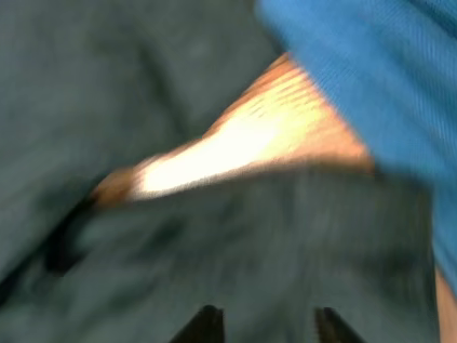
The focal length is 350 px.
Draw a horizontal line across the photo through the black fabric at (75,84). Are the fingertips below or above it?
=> Below
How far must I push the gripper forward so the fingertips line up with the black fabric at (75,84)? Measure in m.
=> 0.114 metres
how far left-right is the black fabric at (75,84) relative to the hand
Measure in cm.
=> Left: 10.0 centimetres
